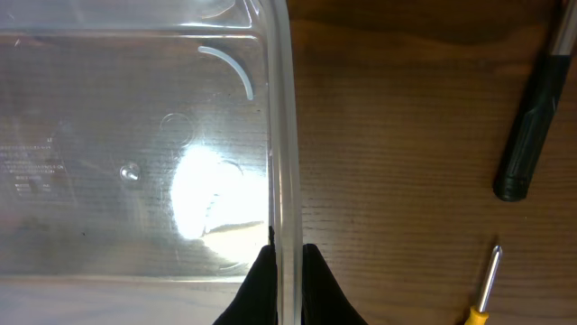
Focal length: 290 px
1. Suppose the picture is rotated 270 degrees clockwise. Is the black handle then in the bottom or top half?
Top
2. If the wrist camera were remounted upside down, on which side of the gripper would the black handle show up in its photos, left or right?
Left
